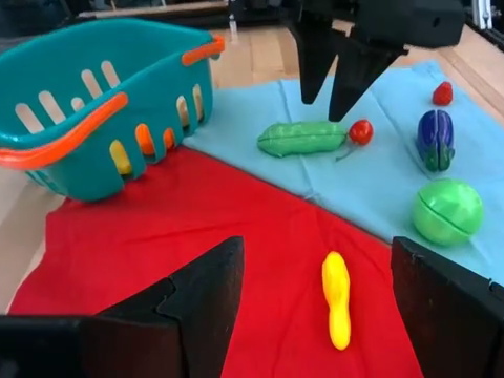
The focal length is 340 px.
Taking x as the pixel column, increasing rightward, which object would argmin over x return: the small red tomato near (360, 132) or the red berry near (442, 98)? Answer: the small red tomato
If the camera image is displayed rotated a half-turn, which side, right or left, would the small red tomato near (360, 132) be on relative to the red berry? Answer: right
